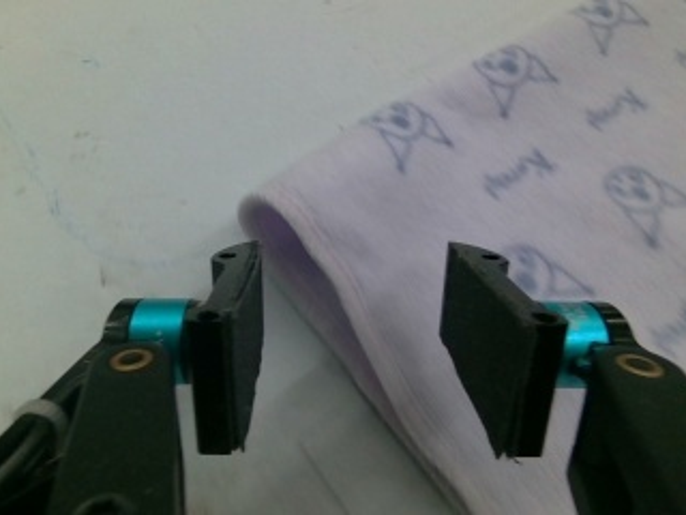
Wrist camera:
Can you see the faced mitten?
No.
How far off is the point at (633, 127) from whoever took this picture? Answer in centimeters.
17.1 cm.
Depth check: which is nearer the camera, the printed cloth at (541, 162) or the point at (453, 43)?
The printed cloth at (541, 162).
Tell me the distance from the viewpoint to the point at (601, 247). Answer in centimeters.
13.6 cm.
